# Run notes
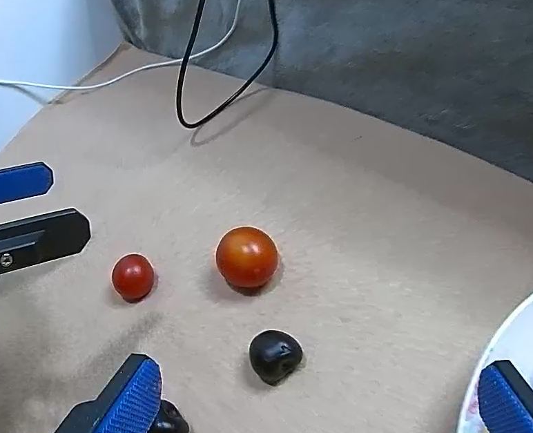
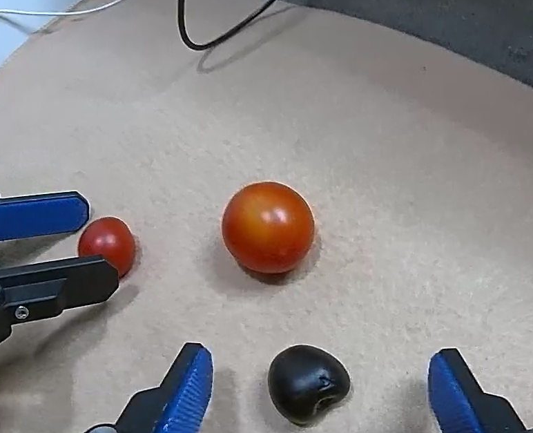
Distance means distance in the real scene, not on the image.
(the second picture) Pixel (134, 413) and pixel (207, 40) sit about 22.8 cm from each other.
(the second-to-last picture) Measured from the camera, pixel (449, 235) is 22.0 cm away.
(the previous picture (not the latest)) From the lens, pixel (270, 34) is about 31.2 cm away.
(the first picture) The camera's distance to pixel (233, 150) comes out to 30.1 cm.
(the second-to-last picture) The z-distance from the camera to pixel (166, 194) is 28.5 cm.
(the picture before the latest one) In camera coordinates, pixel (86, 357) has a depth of 21.4 cm.
